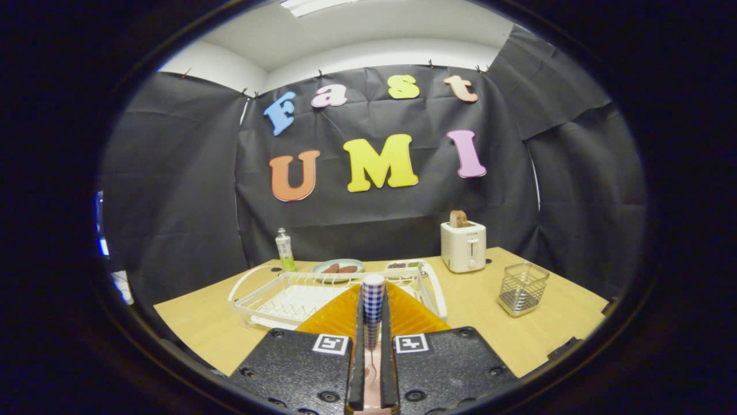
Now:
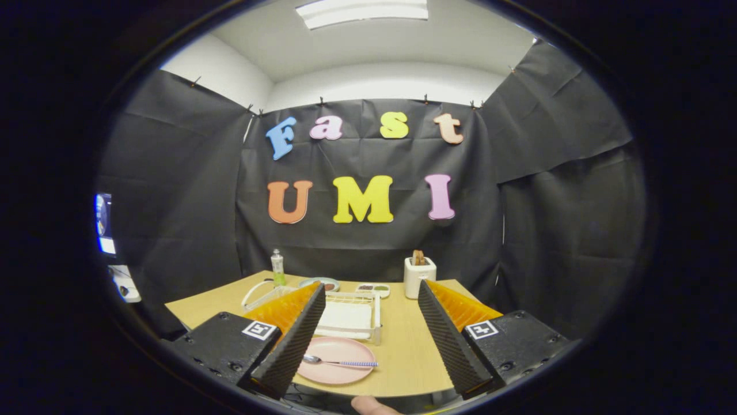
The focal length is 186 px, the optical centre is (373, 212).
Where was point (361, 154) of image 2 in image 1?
[371, 116]
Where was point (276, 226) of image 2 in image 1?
[282, 205]
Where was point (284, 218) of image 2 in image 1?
[291, 194]
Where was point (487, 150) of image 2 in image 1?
[504, 108]
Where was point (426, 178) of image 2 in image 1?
[448, 135]
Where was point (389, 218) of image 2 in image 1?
[413, 180]
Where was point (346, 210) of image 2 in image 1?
[362, 176]
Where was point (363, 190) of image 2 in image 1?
[378, 151]
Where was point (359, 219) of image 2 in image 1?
[378, 184]
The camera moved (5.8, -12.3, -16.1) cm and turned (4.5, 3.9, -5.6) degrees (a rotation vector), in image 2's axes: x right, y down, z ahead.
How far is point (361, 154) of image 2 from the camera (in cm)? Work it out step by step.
Same point in image 1: (371, 116)
Lens distortion: too large to triangulate
Depth by eye ≈ 107.9 cm
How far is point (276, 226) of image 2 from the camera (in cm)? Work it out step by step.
Same point in image 1: (282, 205)
Lens distortion: too large to triangulate
Depth by eye ≈ 104.9 cm
